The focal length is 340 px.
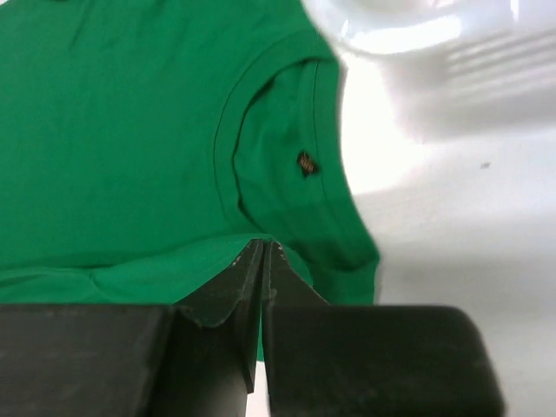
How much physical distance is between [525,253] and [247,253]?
6.56 inches

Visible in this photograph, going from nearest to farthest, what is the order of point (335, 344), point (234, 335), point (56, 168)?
point (335, 344)
point (234, 335)
point (56, 168)

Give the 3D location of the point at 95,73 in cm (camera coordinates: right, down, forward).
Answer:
(-16.9, -12.9, 31.1)

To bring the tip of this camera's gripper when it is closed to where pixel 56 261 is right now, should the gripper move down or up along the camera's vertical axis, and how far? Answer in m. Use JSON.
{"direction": "down", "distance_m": 0.035}

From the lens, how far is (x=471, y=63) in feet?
0.62

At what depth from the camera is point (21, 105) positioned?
0.36m

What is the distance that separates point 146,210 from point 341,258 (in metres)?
0.18

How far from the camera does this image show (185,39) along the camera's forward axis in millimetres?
266

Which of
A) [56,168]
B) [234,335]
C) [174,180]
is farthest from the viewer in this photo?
[56,168]

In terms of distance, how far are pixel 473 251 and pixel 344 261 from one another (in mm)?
80

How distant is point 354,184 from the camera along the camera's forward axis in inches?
8.95

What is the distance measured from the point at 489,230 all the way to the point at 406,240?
0.05 metres

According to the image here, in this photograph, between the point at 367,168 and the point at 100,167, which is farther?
the point at 100,167

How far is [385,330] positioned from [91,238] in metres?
0.37

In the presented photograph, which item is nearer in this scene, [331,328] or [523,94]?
[331,328]

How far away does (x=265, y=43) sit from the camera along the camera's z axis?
23.9 cm

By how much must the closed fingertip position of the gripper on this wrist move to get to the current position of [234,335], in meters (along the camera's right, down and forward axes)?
(-0.003, 0.009, -0.079)

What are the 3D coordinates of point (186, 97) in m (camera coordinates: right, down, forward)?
(-0.074, -0.093, 0.273)

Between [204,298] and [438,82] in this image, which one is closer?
[204,298]

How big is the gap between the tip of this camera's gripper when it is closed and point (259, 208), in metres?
0.11

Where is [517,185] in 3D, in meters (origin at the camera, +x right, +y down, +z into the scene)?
(0.135, -0.016, 0.190)

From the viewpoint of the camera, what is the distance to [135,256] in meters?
0.32

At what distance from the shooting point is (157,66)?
280 mm

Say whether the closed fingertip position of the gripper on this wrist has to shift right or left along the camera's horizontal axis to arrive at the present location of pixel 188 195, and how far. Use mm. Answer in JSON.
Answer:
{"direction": "left", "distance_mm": 69}

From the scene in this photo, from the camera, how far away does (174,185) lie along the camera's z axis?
29.1 centimetres

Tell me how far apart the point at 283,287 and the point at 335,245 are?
150 mm

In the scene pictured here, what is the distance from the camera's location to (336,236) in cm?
23.7
